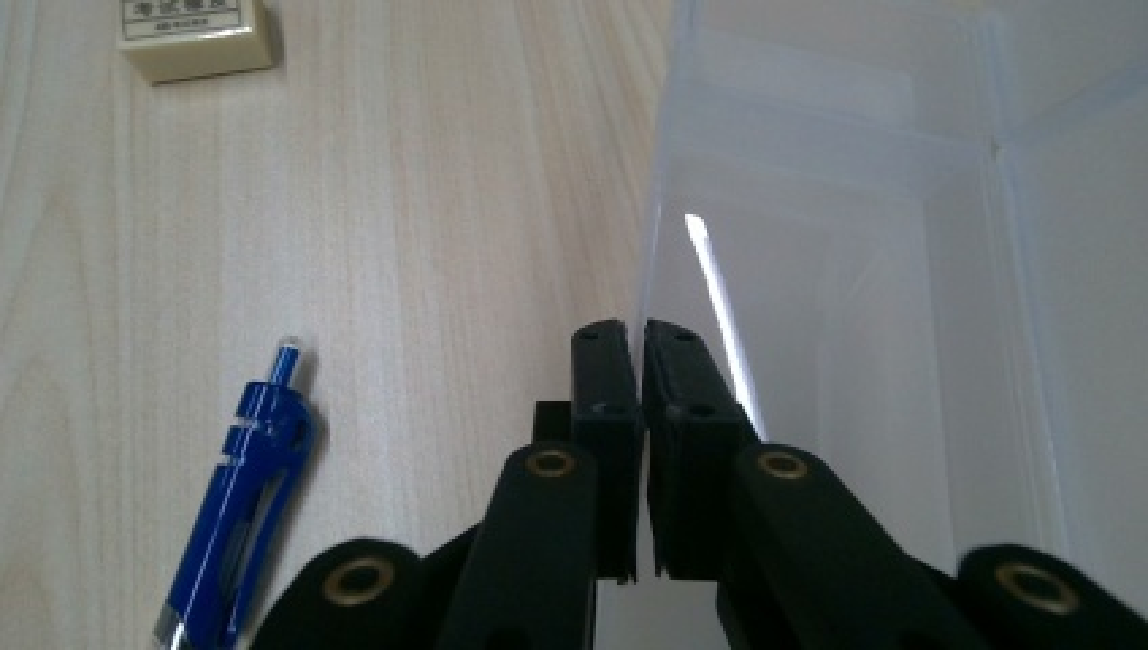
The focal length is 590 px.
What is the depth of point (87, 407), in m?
0.127
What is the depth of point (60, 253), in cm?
13.7
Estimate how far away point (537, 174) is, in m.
0.155
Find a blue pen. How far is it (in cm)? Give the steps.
Pixel: (245, 499)
Endpoints: (206, 489), (280, 516)
Apparent size = sqrt((280 - 206)**2 + (516 - 489)**2) = 79 px
Real size ~ 1.5 cm
Depth = focal length * real size / apparent size = 590 * 1.5 / 79 = 11.2 cm
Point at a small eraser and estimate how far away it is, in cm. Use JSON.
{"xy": [196, 33], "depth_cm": 14.6}
